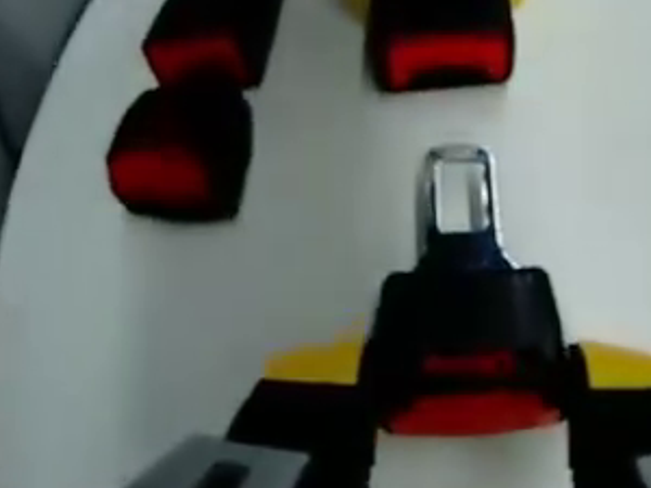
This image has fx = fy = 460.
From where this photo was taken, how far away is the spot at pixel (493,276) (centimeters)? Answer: Depth: 12.3cm.
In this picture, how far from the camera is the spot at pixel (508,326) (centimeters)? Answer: It's roughly 11.3cm from the lens.
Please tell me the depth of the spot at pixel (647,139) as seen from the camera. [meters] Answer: Close to 0.139m.
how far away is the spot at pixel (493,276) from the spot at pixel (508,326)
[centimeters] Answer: Straight line: 1.6cm.
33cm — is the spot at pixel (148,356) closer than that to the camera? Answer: yes
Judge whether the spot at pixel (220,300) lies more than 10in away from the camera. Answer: no
